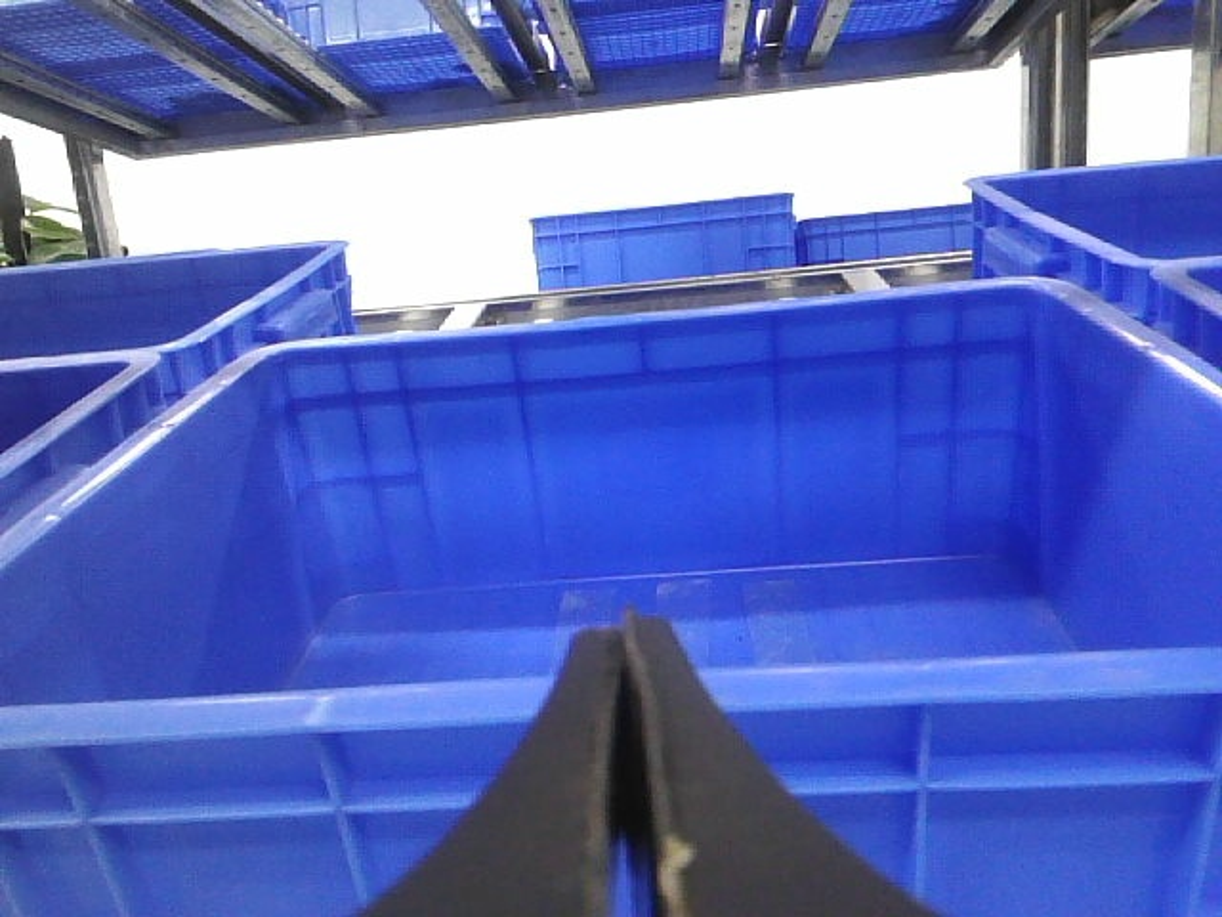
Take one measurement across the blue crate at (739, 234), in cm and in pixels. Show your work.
True span ~ 42.3 cm
Edges: (534, 255), (793, 229)
Apparent span = sqrt((793 - 534)**2 + (255 - 229)**2) = 260 px
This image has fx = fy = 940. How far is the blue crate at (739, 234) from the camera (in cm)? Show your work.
Depth = focal length * true span / apparent span = 940 * 42.3 / 260 = 152.9 cm
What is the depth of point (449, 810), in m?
0.23
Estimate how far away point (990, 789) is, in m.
0.22
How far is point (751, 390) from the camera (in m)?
0.51
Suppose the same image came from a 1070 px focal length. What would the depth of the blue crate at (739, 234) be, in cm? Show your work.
Depth = focal length * true span / apparent span = 1070 * 42.3 / 260 = 174.1 cm
